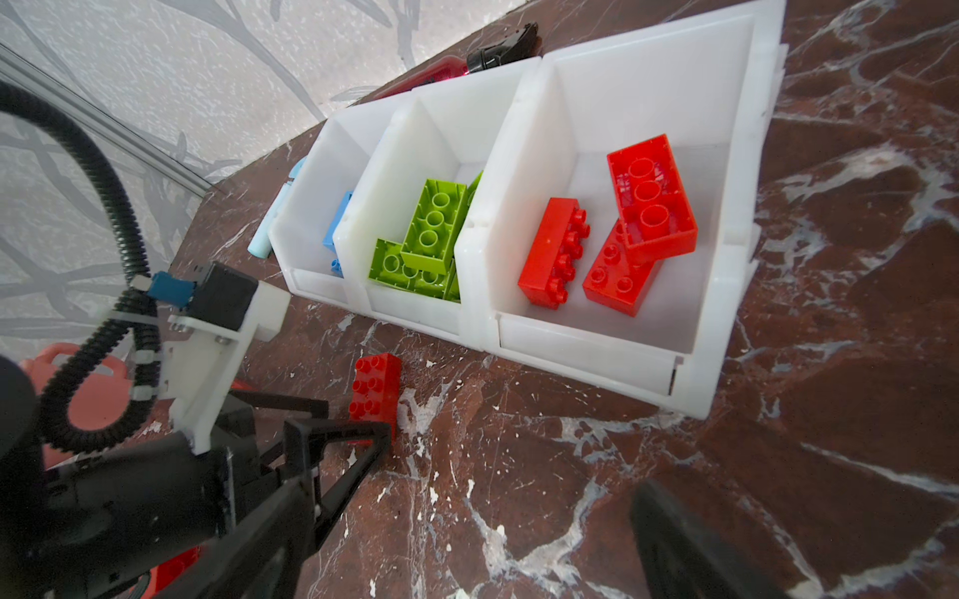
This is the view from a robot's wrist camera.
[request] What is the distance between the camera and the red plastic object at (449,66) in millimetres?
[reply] 356 mm
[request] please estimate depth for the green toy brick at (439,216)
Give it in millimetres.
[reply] 244 mm
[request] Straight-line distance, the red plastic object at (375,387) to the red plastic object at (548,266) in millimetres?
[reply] 152 mm
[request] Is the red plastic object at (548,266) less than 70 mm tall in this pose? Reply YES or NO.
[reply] YES
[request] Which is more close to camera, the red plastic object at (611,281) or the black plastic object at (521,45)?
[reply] the red plastic object
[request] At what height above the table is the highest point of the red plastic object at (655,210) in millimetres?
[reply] 50 mm
